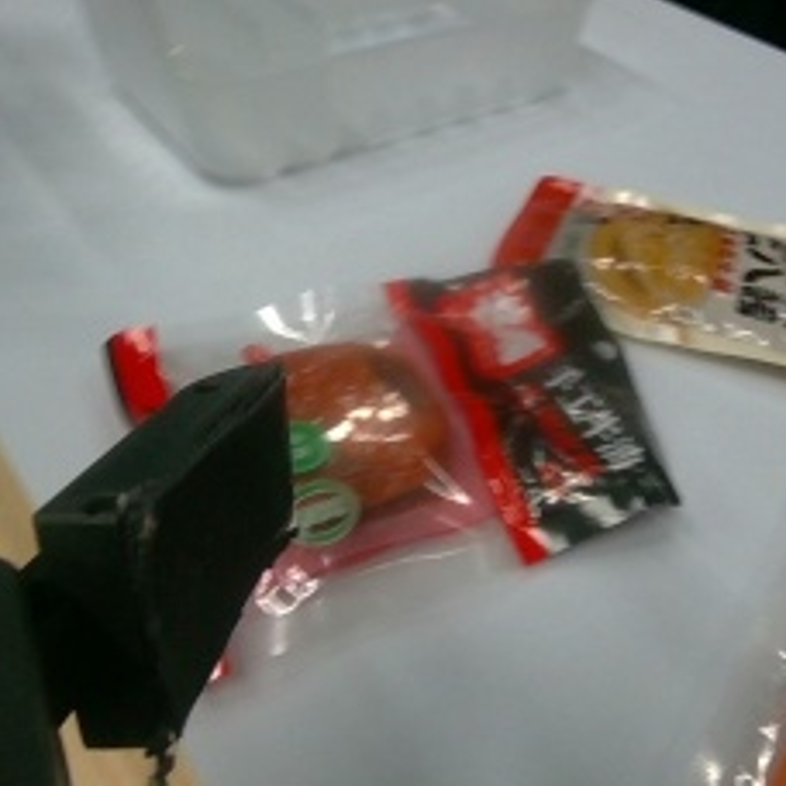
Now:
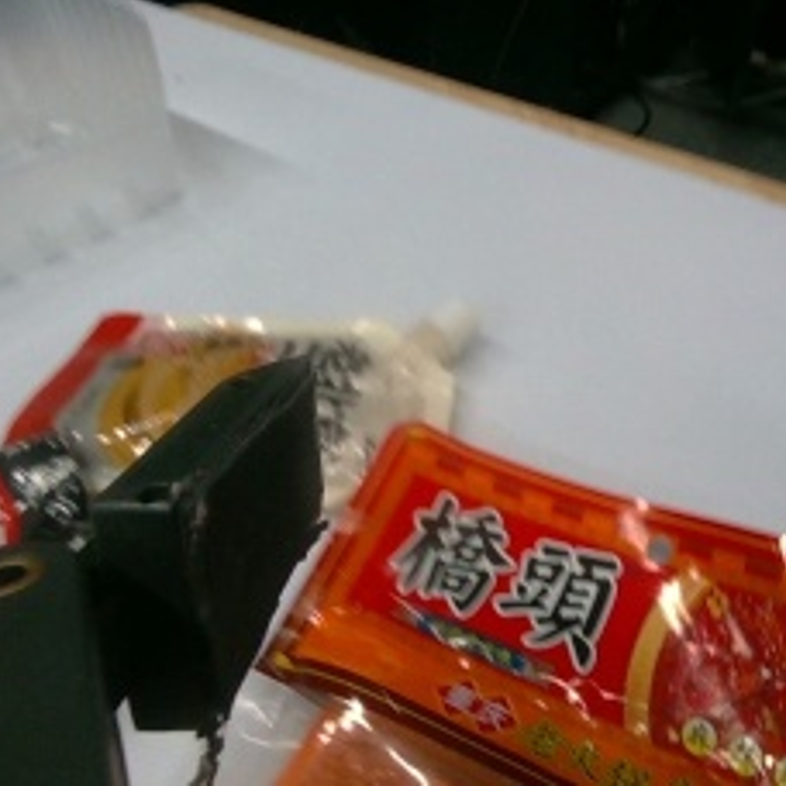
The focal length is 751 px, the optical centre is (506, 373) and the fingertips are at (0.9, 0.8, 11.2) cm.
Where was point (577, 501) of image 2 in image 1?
out of view
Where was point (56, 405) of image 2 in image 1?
[540, 241]
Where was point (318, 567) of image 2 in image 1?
out of view
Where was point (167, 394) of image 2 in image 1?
[651, 248]
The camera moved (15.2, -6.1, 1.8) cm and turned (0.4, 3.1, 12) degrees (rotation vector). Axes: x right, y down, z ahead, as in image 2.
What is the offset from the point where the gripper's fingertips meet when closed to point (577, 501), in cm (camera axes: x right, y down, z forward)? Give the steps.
Same point in image 1: out of view, so can't triangulate
Depth ≈ 22.8 cm
Right of the camera = (x − centre x) × depth ÷ focal length = (577 − 506) × 22.8 ÷ 751 = 2.2 cm
Down from the camera = (y − centre y) × depth ÷ focal length = (501 − 373) × 22.8 ÷ 751 = 3.9 cm
From the fingertips = (right, down, depth) − fingertips = (2.2, 3.9, 22.8) − (0.9, 0.8, 11.2) = (1.3, 3.1, 11.6) cm
Would closing now pinch that exact spot? no
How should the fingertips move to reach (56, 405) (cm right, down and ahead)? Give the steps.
Same point in image 1: (540, 241)
Lens distortion: small
Without the rotation = (540, 241) rotated by (-0.4, -3.1, -12) degrees = (472, 246)
Parallax in x = 472 − 56 = 416 px
Pixels from centre = 472 − 506 = -34 px
Depth = (focal length × move right − pixels from centre × move ahead) ÷ parallax = (751 × 15.2 − (-34) × 1.8) ÷ 416 = (11415.2 − (-61.2)) ÷ 416 = 11476.4 ÷ 416 = 27.6 cm
Right of the camera ≈ -16.7 cm
Down from the camera ≈ 1.2 cm
From the fingertips = (right, down, depth) − fingertips = (-16.7, 1.2, 27.6) − (0.9, 0.8, 11.2) = (-17.6, 0.4, 16.4) cm
Would closing now pinch that exact spot? no
